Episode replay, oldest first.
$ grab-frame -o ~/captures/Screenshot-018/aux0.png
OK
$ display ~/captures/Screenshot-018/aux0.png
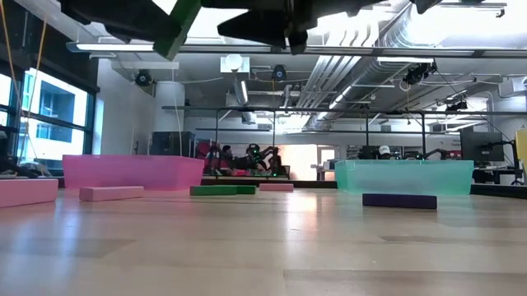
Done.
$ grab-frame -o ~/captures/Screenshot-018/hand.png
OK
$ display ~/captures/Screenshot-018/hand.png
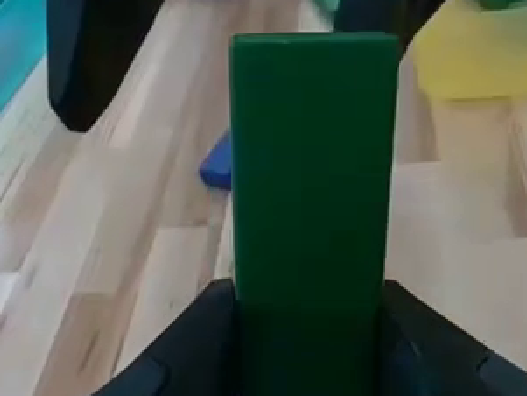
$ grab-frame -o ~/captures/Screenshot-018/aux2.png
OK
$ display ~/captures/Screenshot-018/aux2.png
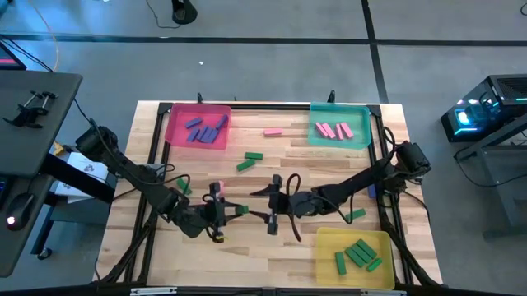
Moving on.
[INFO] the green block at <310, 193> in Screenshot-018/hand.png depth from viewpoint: 9 cm.
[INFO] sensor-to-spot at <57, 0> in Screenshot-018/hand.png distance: 12 cm.
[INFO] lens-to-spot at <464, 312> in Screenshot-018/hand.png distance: 28 cm.
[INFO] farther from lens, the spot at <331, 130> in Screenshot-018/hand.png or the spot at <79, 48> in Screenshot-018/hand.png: The spot at <79, 48> in Screenshot-018/hand.png.
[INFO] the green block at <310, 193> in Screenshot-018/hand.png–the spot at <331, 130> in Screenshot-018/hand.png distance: 1 cm.
